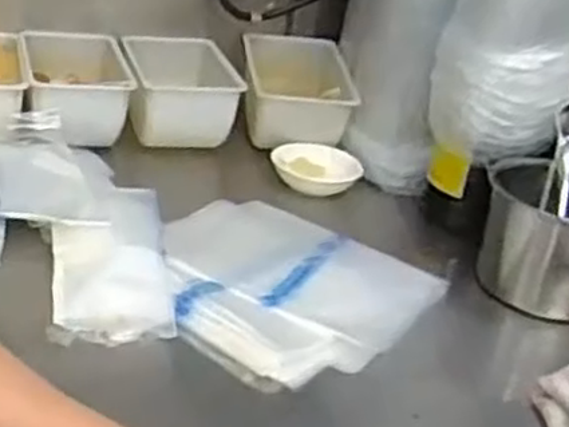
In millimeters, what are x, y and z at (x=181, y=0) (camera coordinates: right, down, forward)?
(-116, -236, 971)

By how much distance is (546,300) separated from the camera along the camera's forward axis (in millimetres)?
649

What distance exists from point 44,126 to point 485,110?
335 millimetres

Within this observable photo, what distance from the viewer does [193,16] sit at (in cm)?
98.1

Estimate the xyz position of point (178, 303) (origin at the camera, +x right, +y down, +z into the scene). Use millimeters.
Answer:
(-68, 56, 562)

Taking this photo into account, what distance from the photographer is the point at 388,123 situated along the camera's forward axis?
2.498 ft

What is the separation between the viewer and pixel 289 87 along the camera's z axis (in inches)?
34.06

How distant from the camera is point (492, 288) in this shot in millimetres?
660

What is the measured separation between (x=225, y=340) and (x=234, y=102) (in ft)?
0.93

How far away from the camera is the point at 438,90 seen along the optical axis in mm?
707

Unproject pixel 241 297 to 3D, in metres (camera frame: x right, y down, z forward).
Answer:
(-0.030, 0.053, 0.575)

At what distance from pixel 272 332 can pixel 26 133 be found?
282 millimetres

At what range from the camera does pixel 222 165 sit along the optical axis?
2.603ft

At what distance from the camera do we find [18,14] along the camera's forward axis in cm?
80.3

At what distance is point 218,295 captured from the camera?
57.3 centimetres

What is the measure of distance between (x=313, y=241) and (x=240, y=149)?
166 mm
